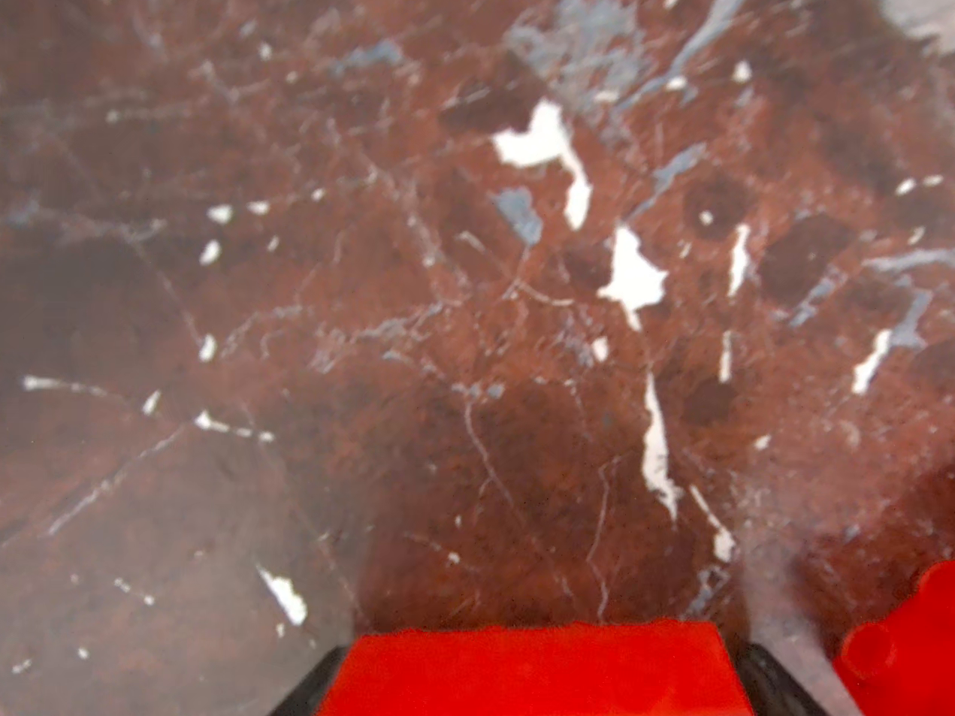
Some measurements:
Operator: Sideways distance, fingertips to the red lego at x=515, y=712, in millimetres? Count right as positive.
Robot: -4
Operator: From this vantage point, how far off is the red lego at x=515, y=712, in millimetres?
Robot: 71
